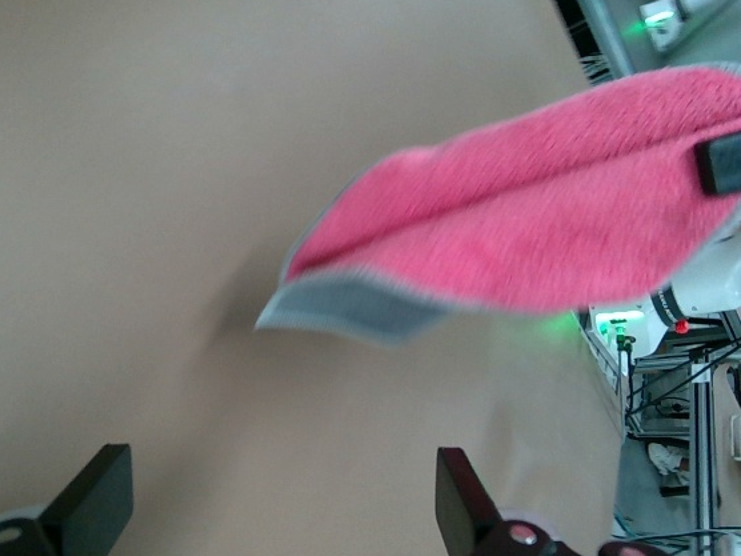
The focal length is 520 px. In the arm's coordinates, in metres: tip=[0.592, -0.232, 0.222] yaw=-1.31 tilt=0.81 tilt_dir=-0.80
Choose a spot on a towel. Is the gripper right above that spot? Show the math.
Towel: pixel (571, 204)
Where the gripper would land: (64, 436)
Offset right in the image ≈ 0.118 m
Offset up in the image ≈ 0.100 m
Image right, in the arm's axes = (cos(yaw), sin(yaw)) = (cos(-1.31), sin(-1.31)) = (0.258, -0.966)
Image up, in the arm's axes = (-sin(yaw), cos(yaw)) = (0.966, 0.258)
Move = offset right × image right + offset up × image up = 0.118 × (0.258, -0.966) + 0.100 × (0.966, 0.258) = (0.127, -0.088) m
New position = tip + move = (0.592, -0.232) + (0.127, -0.088) = (0.719, -0.320) m
Length of the move = √(0.127² + (-0.088)²) = 0.155 m
Lined up (within 0.02 m)? 0.155 ≥ 0.02, so no
